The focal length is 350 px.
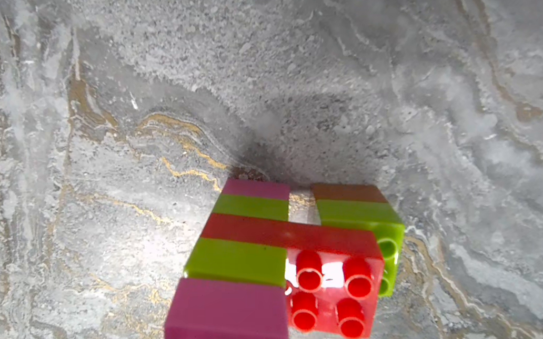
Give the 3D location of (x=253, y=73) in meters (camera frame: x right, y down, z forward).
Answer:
(-0.009, -0.041, 0.163)

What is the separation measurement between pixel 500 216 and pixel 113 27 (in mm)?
200

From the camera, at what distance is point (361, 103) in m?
0.168

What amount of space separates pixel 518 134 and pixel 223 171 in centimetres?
13.3

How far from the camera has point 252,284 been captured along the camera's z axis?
0.102 m

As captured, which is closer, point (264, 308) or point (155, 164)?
point (264, 308)

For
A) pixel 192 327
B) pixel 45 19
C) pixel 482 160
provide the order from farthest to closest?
pixel 482 160, pixel 45 19, pixel 192 327

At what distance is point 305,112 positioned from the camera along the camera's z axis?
0.169 metres

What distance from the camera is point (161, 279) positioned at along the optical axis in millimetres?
196

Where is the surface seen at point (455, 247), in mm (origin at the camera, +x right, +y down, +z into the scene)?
(90, 37, 190)

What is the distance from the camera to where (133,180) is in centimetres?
17.8

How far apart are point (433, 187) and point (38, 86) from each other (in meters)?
0.198

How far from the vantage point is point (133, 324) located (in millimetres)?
206

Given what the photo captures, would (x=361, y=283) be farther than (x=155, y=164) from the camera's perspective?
No

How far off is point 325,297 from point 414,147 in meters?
0.084

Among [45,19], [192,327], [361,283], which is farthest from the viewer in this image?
[45,19]

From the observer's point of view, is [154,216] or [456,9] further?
[154,216]

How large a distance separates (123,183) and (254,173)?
0.070 m

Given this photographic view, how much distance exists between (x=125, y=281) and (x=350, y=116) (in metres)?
0.151

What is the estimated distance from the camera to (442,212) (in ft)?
0.605

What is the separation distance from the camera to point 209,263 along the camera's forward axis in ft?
0.355

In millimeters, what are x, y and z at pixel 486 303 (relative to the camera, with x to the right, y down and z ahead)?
(110, 66, 200)

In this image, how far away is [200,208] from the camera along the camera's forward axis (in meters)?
0.183
